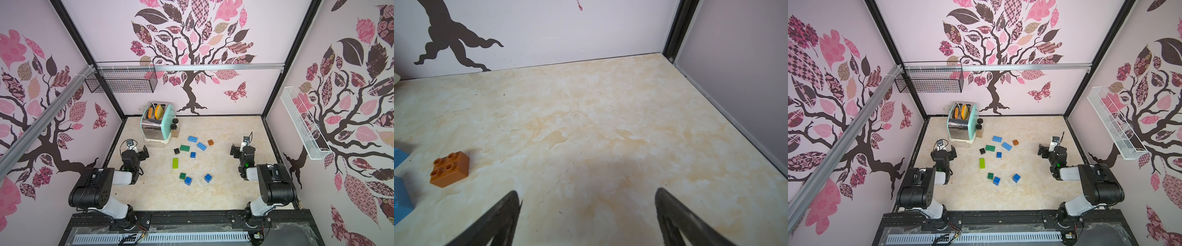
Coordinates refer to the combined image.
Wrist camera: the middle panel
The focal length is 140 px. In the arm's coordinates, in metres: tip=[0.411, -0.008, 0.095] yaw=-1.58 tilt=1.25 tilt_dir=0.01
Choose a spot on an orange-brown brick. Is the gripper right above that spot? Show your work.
Orange-brown brick: pixel (450, 169)
Spot straight below the gripper: (591, 223)
Gap right in the image ≈ -0.181 m
Gap up in the image ≈ 0.049 m
Image right, in the arm's axes = (cos(yaw), sin(yaw)) = (cos(-1.58), sin(-1.58)) = (-0.009, -1.000)
Image up, in the arm's axes = (-sin(yaw), cos(yaw)) = (1.000, -0.009)
Move = gap right × image right + gap up × image up = -0.181 × (-0.009, -1.000) + 0.049 × (1.000, -0.009) = (0.051, 0.181) m
Goal = tip + move = (0.411, -0.008) + (0.051, 0.181) = (0.462, 0.173) m
Length of the move = √(0.051² + 0.181²) = 0.188 m
Lined up (within 0.02 m)? 0.188 ≥ 0.02, so no
